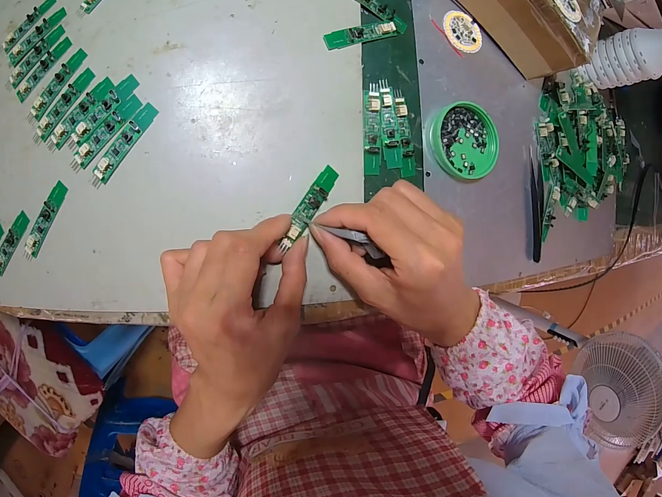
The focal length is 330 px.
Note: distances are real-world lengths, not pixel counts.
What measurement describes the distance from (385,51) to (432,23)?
6.6 centimetres

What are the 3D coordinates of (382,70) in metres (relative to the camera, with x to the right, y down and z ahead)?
(0.040, -0.138, 0.231)

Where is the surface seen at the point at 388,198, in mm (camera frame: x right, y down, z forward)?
(34, -30, 198)

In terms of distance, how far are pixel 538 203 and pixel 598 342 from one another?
24.28 inches

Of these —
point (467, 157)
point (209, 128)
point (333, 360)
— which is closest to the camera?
point (209, 128)

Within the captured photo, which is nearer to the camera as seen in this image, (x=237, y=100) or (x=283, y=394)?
(x=237, y=100)

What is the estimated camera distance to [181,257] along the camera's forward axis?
19.6 cm

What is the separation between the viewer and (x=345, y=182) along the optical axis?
235 mm

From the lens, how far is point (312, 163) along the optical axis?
0.228 meters

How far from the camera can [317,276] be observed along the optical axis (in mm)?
242

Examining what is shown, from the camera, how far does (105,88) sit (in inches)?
6.95

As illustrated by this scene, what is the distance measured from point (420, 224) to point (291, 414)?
0.890 ft

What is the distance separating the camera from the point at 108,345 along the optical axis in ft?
1.868

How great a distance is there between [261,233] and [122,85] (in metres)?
0.149

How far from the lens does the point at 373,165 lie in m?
0.245

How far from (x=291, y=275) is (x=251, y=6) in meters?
0.199

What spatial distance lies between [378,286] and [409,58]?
7.36 inches

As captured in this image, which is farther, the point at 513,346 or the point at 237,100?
the point at 513,346

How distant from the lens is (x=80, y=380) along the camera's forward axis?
426 mm

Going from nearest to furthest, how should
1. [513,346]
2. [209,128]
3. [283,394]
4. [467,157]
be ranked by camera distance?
1. [209,128]
2. [513,346]
3. [467,157]
4. [283,394]

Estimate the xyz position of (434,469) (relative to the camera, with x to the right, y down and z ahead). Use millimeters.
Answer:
(78, 176, 212)

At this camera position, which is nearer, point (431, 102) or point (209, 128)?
point (209, 128)

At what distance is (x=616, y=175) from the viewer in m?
0.340
